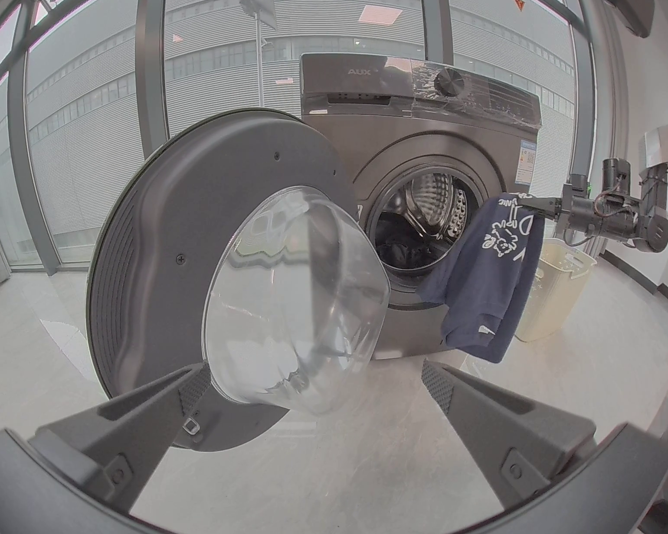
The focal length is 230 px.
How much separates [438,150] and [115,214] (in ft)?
1.750

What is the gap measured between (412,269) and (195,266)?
0.606m

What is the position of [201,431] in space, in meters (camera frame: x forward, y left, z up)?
(0.176, 0.129, -0.170)

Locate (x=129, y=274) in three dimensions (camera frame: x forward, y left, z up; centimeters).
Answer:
(10.9, 12.9, -0.7)

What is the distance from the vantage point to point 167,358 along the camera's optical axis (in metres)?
0.138

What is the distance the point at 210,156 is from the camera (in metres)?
0.134

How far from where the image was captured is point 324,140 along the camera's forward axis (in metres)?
0.263

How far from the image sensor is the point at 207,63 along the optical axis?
77.7cm

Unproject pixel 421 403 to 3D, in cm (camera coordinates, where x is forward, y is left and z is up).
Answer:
(60.8, -27.0, -41.2)

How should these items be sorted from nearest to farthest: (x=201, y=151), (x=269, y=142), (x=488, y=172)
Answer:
(x=201, y=151) → (x=269, y=142) → (x=488, y=172)

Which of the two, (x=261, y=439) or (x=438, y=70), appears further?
(x=261, y=439)

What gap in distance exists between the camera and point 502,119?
379 mm

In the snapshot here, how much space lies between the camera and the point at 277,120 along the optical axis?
18.5 centimetres

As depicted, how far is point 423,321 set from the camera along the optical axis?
2.172ft

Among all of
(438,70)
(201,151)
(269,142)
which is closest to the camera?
(201,151)

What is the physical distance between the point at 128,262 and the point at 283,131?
17.7 cm

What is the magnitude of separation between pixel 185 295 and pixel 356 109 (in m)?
0.418

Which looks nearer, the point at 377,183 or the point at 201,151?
the point at 201,151

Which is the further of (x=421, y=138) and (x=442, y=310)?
(x=442, y=310)

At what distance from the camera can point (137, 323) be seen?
0.115m

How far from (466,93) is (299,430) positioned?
89.7cm

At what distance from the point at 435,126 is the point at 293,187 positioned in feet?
1.170

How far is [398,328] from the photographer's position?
66.6 centimetres
